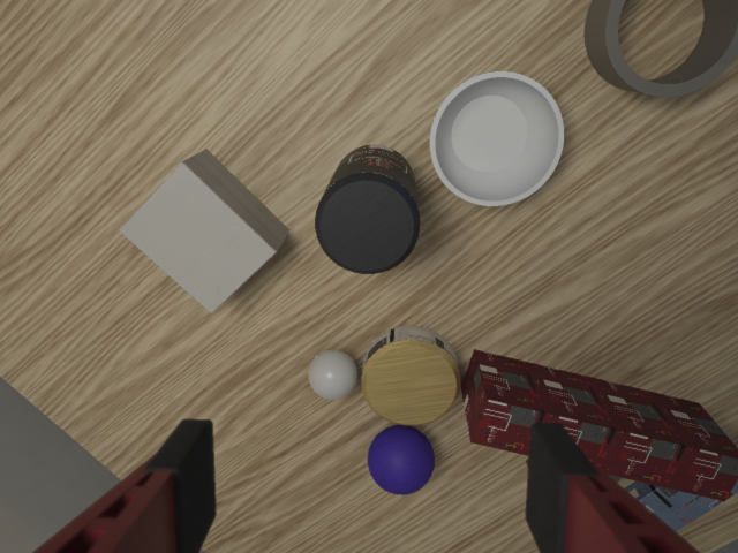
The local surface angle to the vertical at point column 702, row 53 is 0°.
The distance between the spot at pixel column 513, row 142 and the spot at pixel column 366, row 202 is 16.0 cm.
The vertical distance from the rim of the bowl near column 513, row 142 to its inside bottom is 3.7 cm.
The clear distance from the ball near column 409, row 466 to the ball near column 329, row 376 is 5.0 cm.
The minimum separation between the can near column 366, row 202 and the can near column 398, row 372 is 9.3 cm.
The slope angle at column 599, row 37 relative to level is 90°.
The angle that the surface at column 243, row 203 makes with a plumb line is 0°.
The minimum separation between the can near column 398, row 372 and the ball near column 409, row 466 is 0.6 cm.
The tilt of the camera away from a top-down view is 21°.
